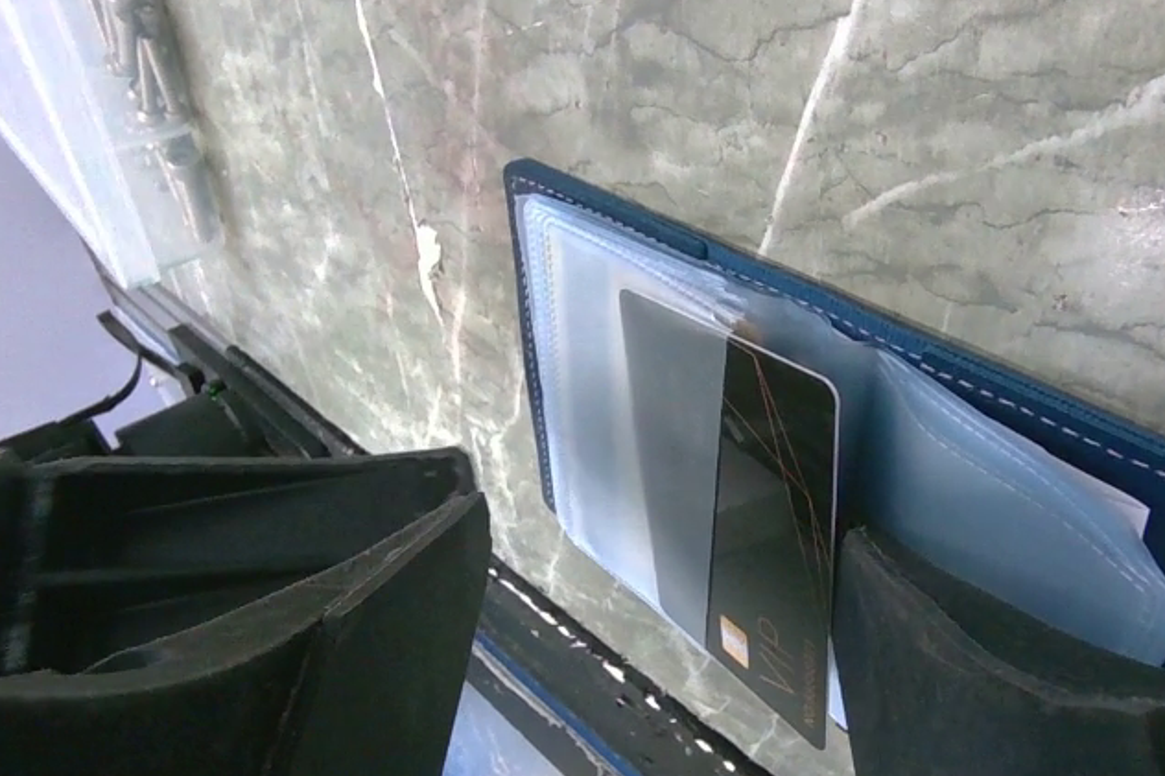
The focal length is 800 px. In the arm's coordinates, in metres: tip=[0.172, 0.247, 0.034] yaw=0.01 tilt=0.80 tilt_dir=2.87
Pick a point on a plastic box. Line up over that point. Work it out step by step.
Plastic box: at (10, 24)
Spot straight below the gripper: (706, 475)
Error right in the picture ≈ -0.264 m
Error up in the picture ≈ 0.048 m
Picture right, in the arm's axes = (cos(yaw), sin(yaw)) = (cos(0.01), sin(0.01)) = (1.000, 0.010)
Picture up, in the arm's axes = (-sin(yaw), cos(yaw)) = (-0.010, 1.000)
Move = error right × picture right + error up × picture up = -0.264 × (1.000, 0.010) + 0.048 × (-0.010, 1.000) = (-0.264, 0.045) m
Goal = tip + move = (0.172, 0.247) + (-0.264, 0.045) = (-0.092, 0.292) m
Distance to move = √((-0.264)² + 0.045²) = 0.268 m
Lined up before moving (within 0.02 m)? 0.268 ≥ 0.02, so no
